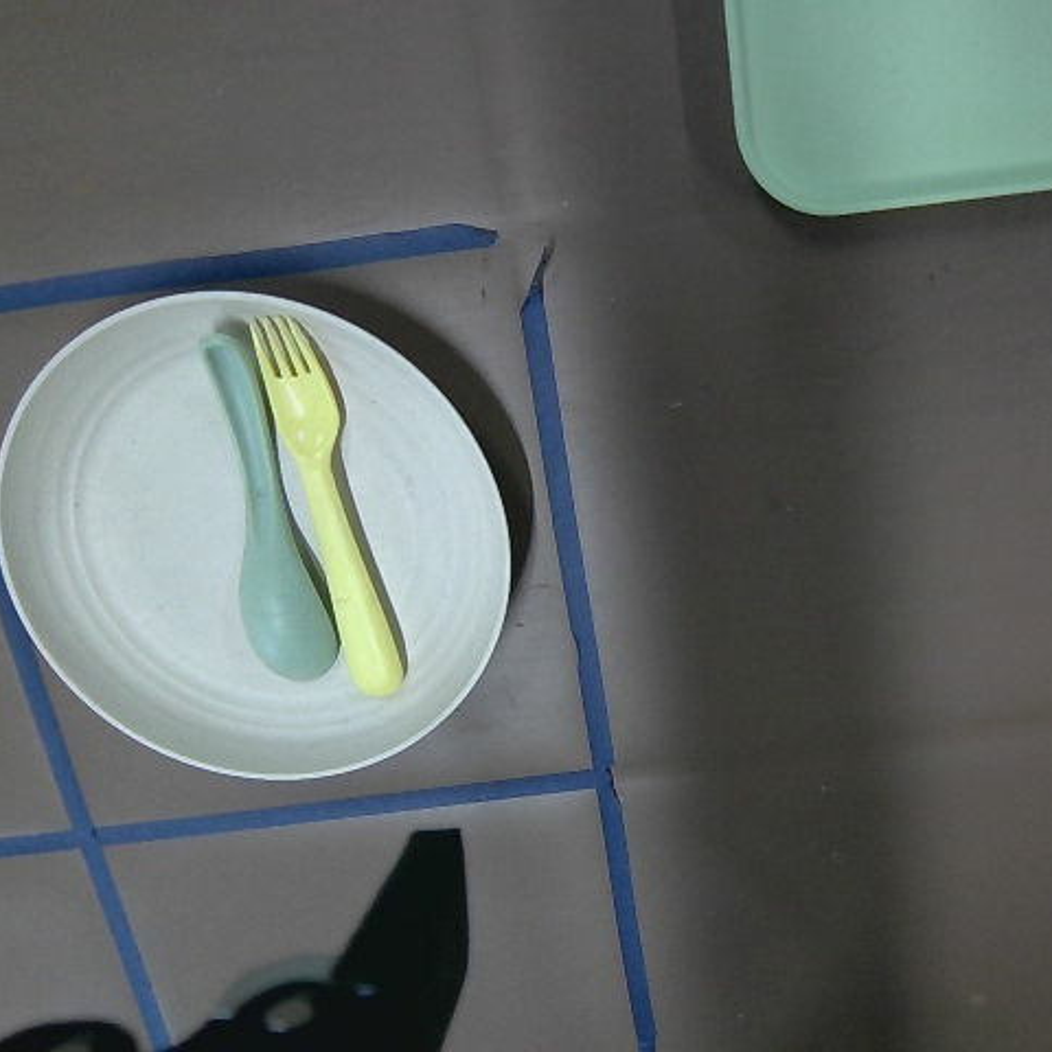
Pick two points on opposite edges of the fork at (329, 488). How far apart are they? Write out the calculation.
Actual size ≈ 15.5 cm
Opposite edges: (277, 317), (390, 690)
Apparent size = sqrt((390 - 277)^2 + (690 - 317)^2) = 390 px
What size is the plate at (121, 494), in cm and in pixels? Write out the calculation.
Actual size ≈ 19.7 cm
Opposite edges: (37, 375), (463, 695)
Apparent size = sqrt((463 - 37)^2 + (695 - 375)^2) = 533 px
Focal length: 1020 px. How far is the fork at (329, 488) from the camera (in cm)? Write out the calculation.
Depth = focal length * actual size / apparent size = 1020 * 15.5 / 390 = 40.5 cm
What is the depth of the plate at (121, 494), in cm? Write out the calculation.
Depth = focal length * actual size / apparent size = 1020 * 19.7 / 533 = 37.7 cm
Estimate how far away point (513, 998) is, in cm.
48.4
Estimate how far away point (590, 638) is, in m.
0.431
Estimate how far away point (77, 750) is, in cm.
44.5
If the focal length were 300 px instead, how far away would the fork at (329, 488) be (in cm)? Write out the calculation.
Depth = focal length * actual size / apparent size = 300 * 15.5 / 390 = 11.9 cm
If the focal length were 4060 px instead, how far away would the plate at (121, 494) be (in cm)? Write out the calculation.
Depth = focal length * actual size / apparent size = 4060 * 19.7 / 533 = 150.1 cm
